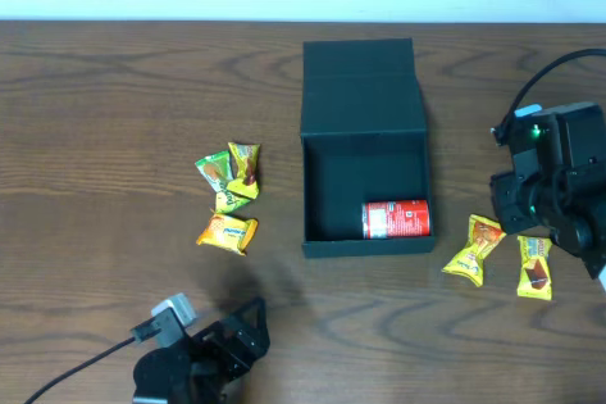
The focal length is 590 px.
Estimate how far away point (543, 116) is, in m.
0.54
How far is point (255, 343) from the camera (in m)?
0.71
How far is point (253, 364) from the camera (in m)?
0.71
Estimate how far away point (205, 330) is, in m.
0.80
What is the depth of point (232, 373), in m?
0.72
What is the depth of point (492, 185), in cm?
65.0
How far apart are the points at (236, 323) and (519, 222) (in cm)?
35.4
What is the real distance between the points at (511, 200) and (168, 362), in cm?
40.7
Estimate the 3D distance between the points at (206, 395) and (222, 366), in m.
0.04
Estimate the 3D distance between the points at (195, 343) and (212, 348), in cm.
3.6
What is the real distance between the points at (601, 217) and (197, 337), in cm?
49.8
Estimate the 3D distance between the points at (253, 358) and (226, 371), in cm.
3.5
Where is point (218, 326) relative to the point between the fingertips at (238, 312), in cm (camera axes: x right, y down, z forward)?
-3.3, 2.3, 2.0
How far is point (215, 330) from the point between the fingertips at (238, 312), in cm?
4.7
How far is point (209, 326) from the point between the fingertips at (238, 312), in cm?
4.8
